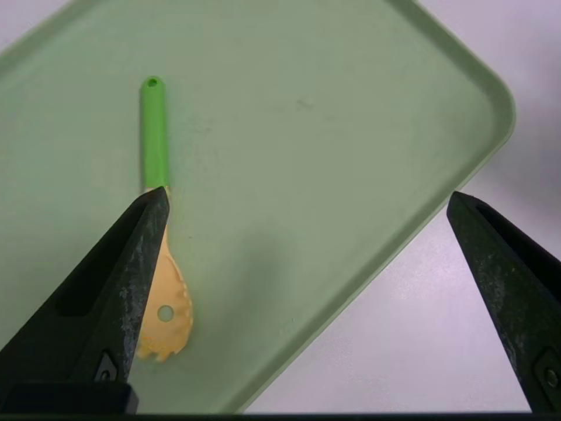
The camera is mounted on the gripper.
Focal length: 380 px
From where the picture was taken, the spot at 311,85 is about 10 in away.
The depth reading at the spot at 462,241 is 5 in.
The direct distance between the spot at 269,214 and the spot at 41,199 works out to 6 in.
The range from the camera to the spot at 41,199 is 9 in.
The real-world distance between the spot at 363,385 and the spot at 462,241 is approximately 6 in.
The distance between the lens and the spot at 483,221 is 4 in.
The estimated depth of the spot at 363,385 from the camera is 9 in.
